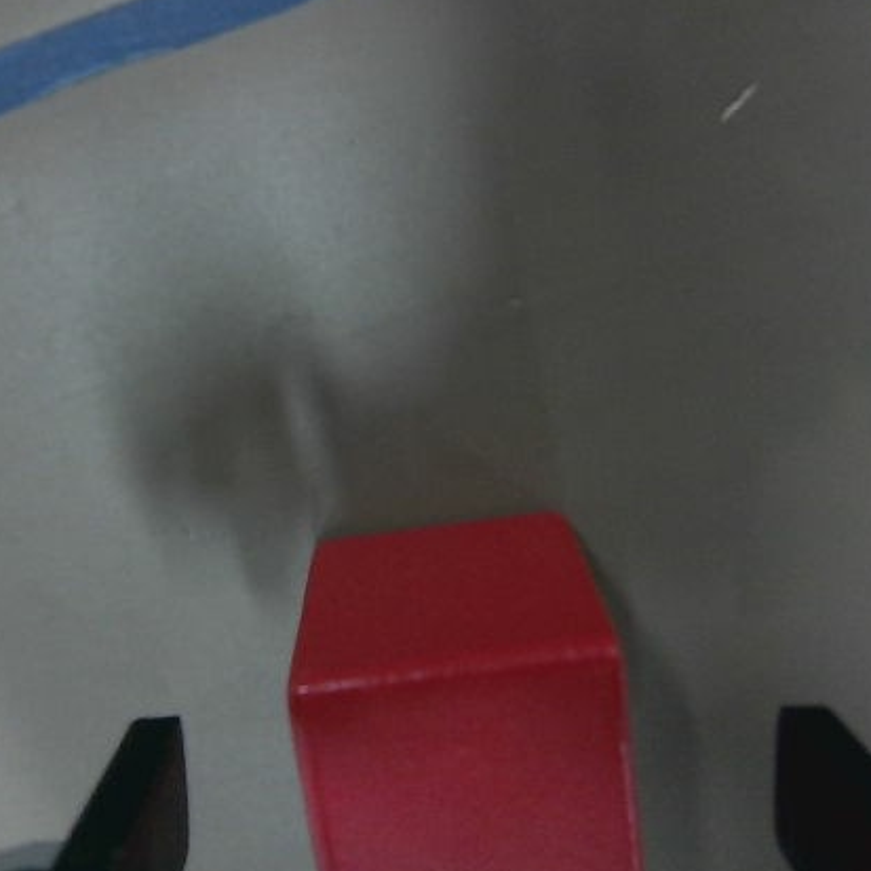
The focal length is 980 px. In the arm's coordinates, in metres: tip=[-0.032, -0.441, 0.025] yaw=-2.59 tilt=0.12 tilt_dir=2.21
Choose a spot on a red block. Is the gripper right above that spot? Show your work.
Red block: pixel (460, 697)
Spot straight below the gripper: (473, 734)
Offset right in the picture ≈ -0.003 m
Offset up in the picture ≈ 0.016 m
Picture right, in the arm's axes = (cos(yaw), sin(yaw)) = (cos(-2.59), sin(-2.59)) = (-0.852, -0.524)
Picture up, in the arm's axes = (-sin(yaw), cos(yaw)) = (0.524, -0.852)
Move = offset right × picture right + offset up × picture up = -0.003 × (-0.852, -0.524) + 0.016 × (0.524, -0.852) = (0.011, -0.012) m
Target = tip + move = (-0.032, -0.441) + (0.011, -0.012) = (-0.021, -0.453) m
Length of the move = √(0.011² + (-0.012)²) = 0.016 m
Lined up (within 0.02 m)? 0.016 < 0.02, so yes
